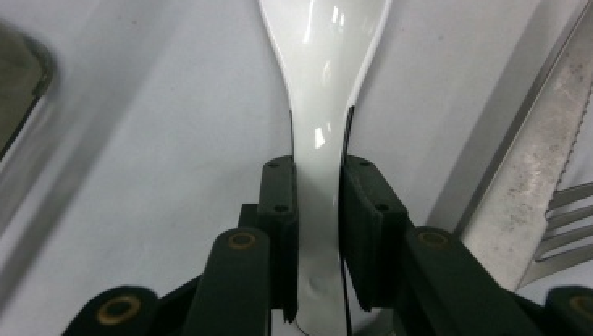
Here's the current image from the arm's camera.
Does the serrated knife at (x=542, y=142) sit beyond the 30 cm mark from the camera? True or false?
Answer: False.
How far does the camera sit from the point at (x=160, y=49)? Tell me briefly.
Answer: I'd say 10.9 cm.
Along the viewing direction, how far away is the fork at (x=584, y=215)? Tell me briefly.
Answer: Estimated at 11.4 cm.
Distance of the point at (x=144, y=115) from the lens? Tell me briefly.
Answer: I'd estimate 10.9 cm.
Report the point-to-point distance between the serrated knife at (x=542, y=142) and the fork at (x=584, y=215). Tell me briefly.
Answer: ~3.2 cm
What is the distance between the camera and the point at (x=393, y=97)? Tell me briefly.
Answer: 11.2 cm, roughly.
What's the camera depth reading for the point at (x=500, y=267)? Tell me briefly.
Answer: The point at (x=500, y=267) sits about 10.7 cm away.
